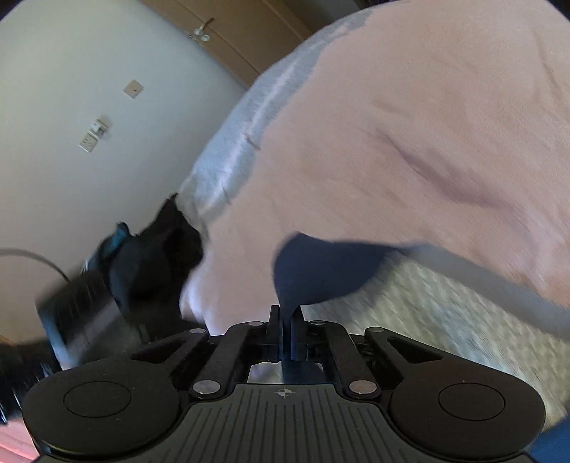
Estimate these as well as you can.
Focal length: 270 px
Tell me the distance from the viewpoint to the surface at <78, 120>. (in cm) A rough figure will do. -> 104 cm
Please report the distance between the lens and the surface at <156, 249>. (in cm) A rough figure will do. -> 46 cm
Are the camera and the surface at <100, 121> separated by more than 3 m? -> no
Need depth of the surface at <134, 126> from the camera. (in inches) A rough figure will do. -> 50 in
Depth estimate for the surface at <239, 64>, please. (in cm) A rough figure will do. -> 145 cm
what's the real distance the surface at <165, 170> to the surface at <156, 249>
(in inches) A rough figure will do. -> 49 in
